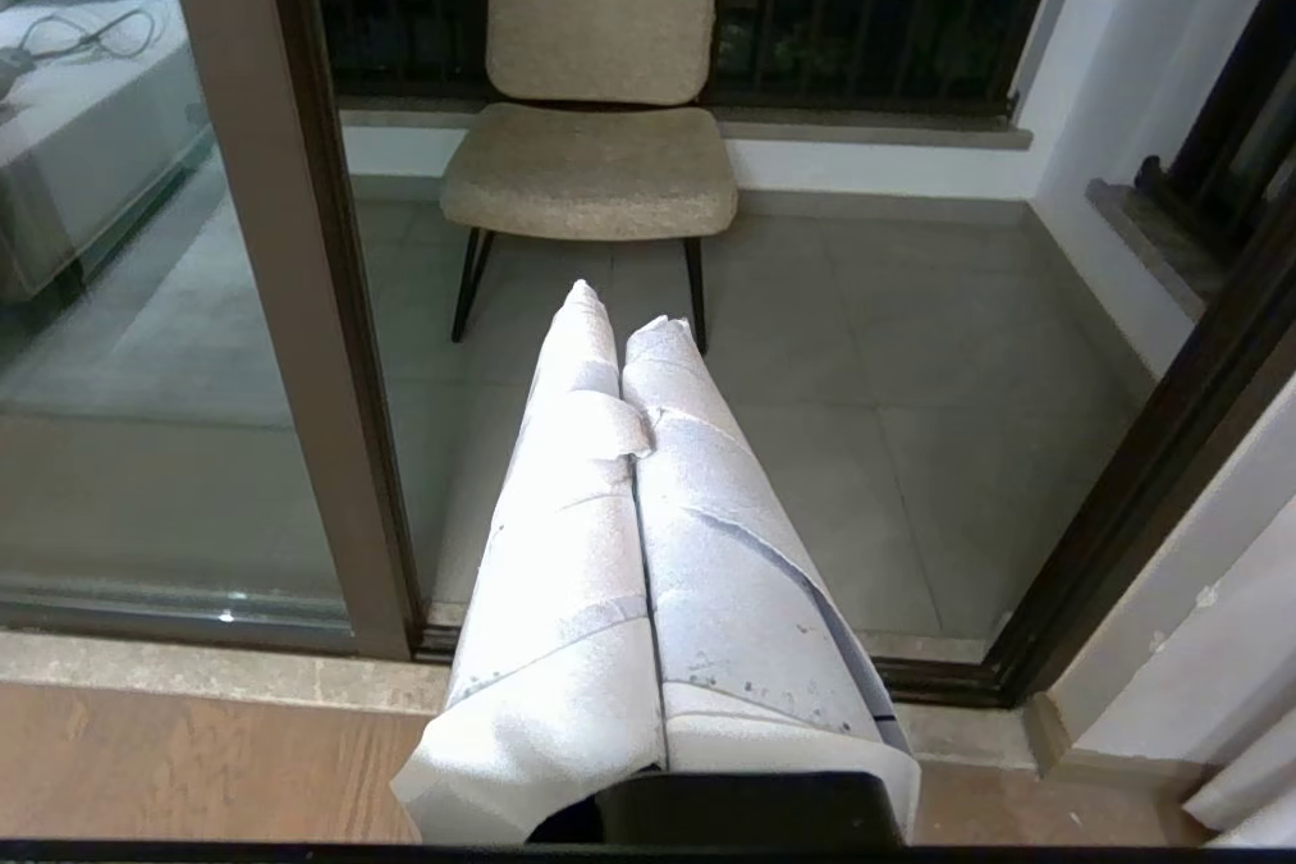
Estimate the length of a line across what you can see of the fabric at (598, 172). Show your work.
Physical span ≈ 61.7 cm
Endpoints: (447, 169), (732, 175)
Span in pixels = sqrt((732 - 447)^2 + (175 - 169)^2) = 285 px
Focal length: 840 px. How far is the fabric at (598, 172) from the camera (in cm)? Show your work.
Distance from the camera = focal length * physical span / span in pixels = 840 * 61.7 / 285 = 181.9 cm
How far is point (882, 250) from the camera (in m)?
2.207
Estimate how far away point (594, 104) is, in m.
2.085
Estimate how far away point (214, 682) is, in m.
1.307
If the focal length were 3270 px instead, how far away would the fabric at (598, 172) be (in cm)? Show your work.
Distance from the camera = focal length * physical span / span in pixels = 3270 * 61.7 / 285 = 707.9 cm
